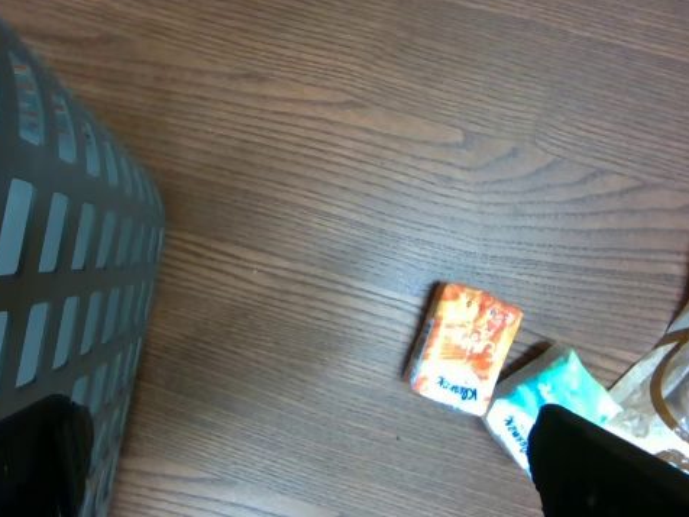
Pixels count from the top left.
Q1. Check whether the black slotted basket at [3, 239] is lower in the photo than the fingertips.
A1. No.

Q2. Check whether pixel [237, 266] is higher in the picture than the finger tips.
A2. Yes.

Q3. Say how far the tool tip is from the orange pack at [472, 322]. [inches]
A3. Straight-line range from the fingertips to the orange pack at [472, 322]: 9.3 inches.

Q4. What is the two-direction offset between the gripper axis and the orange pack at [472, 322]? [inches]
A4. The sideways and vertical offset from the gripper's axis to the orange pack at [472, 322] is 4.3 inches right and 3.9 inches down.

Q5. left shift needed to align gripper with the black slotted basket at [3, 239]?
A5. yes

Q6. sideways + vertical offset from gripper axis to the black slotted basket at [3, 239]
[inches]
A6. The in-plane displacement from the gripper axis to the black slotted basket at [3, 239] amounts to 3.1 inches left and 0.9 inches up.

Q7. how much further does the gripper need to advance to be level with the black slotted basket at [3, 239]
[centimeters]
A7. The gripper's remaining advance to be level with the black slotted basket at [3, 239] is 4.1 centimeters.

